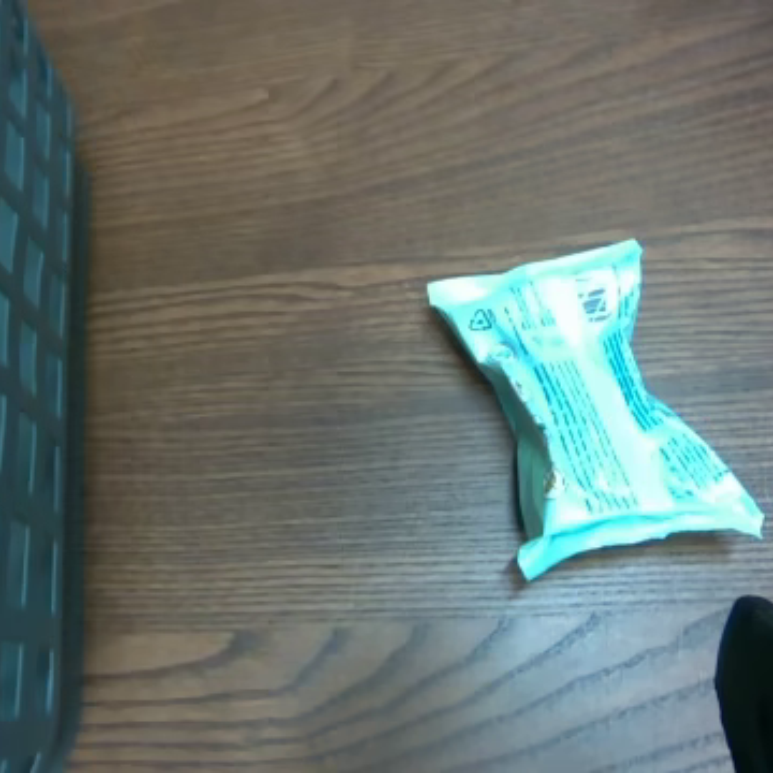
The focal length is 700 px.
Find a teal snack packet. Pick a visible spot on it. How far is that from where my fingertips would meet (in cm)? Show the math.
Where the fingertips would meet: at (333, 635), depth ≈ 9.5 cm
Teal snack packet: at (625, 482), depth ≈ 23.5 cm
Ahead = object depth - fingertip depth = 23.5 - 9.5 = 14.0 cm
Right of the fingertips ≈ 9.7 cm
Down from the fingertips ≈ -0.2 cm
Total distance = √(ahead² + right² + down²) = √(14.0² + 9.7² + (-0.2)²) = 17.0 cm
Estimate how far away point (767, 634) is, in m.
0.079
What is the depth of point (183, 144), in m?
0.375
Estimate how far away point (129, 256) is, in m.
0.350
